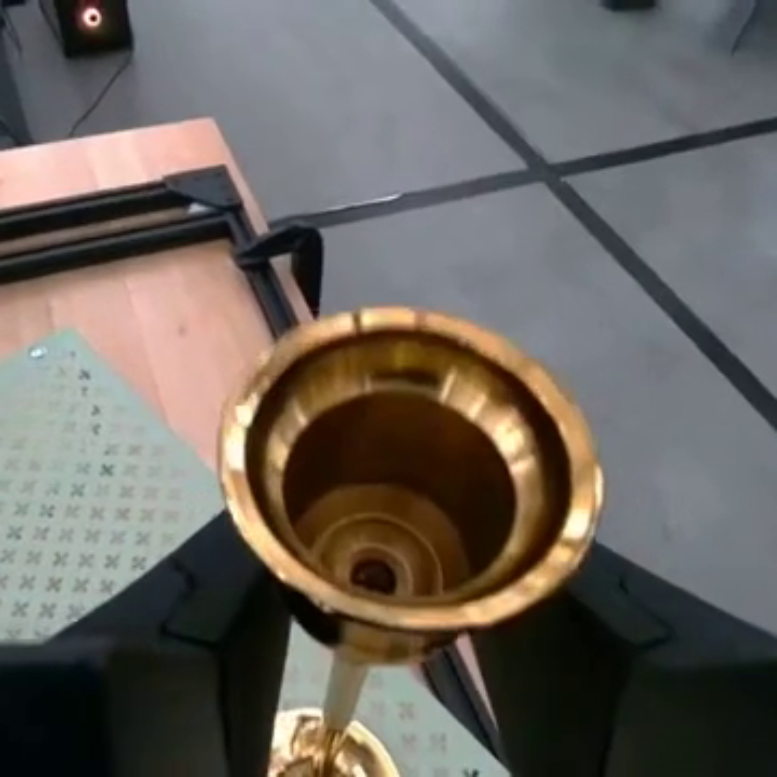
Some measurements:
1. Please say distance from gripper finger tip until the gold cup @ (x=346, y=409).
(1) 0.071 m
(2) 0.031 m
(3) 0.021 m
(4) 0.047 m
(2)
